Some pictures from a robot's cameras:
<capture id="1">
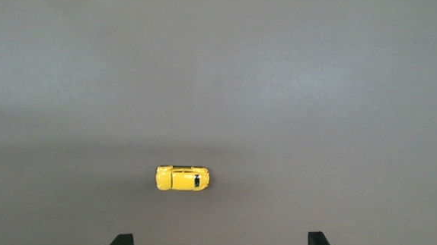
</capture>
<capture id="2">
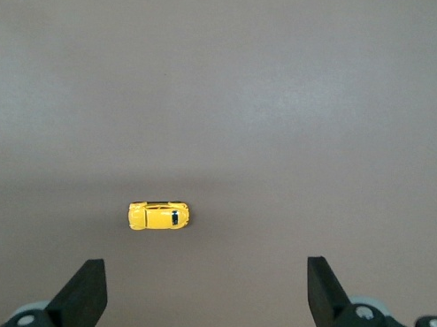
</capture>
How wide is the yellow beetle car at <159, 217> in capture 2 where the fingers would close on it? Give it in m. ~0.045 m.
